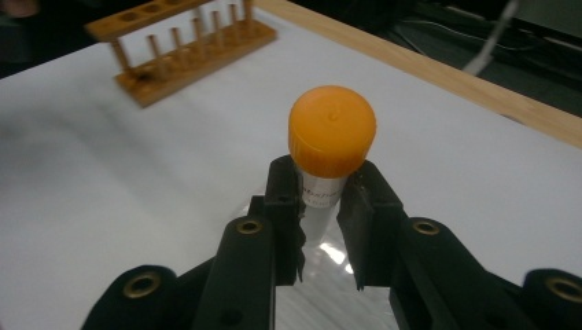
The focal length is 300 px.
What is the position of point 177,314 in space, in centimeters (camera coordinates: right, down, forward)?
(-2.2, 2.9, 5.8)

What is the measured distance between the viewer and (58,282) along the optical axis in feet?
0.78

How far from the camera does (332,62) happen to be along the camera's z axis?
44.3 centimetres

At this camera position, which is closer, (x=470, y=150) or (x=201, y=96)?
(x=470, y=150)

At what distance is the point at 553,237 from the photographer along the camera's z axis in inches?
10.70

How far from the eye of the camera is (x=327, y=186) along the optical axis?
86 millimetres

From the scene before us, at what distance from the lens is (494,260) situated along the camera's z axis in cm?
25.7

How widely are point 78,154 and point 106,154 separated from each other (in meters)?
0.03

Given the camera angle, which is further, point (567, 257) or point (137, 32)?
point (137, 32)

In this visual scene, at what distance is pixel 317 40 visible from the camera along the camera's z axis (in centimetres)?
48.1

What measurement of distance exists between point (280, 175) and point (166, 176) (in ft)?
0.82

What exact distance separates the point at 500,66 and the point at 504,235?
163.6 cm

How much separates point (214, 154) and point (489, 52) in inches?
64.90

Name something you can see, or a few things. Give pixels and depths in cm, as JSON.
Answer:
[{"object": "orange-capped tube", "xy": [328, 147], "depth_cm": 7.2}]

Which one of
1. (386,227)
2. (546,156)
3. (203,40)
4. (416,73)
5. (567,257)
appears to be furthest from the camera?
(416,73)

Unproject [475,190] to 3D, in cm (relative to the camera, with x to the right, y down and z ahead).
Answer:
(18.9, 2.6, 30.3)

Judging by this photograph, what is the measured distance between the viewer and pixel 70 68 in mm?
425

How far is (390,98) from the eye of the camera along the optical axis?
39.3 centimetres
